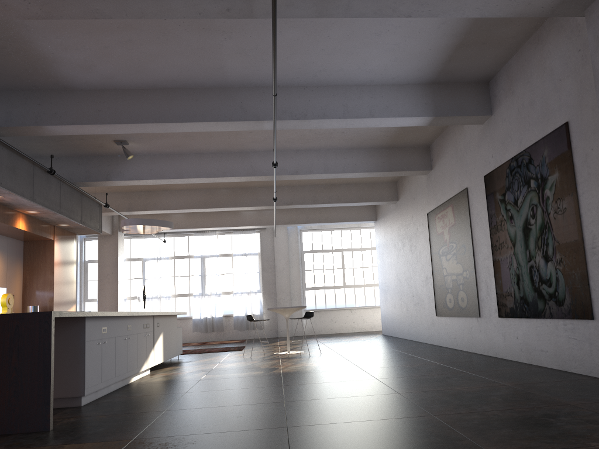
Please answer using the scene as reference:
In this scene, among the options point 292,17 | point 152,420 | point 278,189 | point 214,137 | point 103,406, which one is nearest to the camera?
point 152,420

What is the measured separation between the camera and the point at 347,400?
188 inches

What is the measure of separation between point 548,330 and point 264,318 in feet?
42.0

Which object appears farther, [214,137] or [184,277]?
[184,277]

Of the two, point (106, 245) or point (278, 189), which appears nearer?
point (278, 189)

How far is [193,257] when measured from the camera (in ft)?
59.6

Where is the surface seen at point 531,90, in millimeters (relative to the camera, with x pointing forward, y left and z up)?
(6326, -2562, 1771)

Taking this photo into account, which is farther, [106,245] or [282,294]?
[282,294]

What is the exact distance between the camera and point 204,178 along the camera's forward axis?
32.5 ft

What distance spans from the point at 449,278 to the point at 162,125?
18.6 ft

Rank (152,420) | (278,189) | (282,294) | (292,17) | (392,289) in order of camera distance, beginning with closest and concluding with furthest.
(152,420) → (292,17) → (278,189) → (392,289) → (282,294)

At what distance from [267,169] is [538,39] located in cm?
543

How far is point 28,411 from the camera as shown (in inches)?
165

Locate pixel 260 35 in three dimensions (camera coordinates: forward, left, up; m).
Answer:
(5.89, 0.70, 2.28)

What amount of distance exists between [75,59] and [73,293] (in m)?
5.87

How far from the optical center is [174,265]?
18.1 metres

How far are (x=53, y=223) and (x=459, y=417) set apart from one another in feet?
27.6

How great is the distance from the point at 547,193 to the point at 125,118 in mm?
5471

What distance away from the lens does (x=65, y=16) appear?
4456 mm

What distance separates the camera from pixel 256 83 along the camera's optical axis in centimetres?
711

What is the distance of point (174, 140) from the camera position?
917 cm

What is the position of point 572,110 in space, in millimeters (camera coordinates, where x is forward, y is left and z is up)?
(5487, -2662, 1331)

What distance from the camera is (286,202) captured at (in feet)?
42.4
